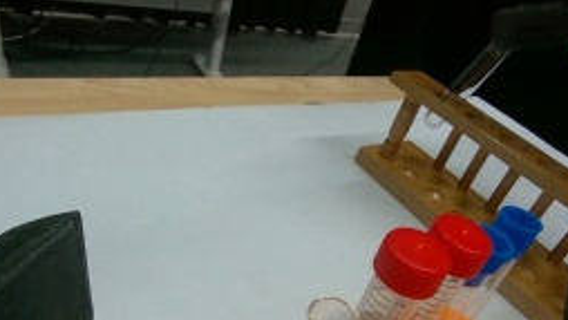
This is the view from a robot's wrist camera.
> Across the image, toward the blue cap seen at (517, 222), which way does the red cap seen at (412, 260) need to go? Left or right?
right
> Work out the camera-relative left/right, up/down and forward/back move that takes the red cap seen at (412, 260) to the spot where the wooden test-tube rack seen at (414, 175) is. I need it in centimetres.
7.6 to the right, then 4.4 up, then 26.9 forward
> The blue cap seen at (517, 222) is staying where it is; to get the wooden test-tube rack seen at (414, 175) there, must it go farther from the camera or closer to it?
closer
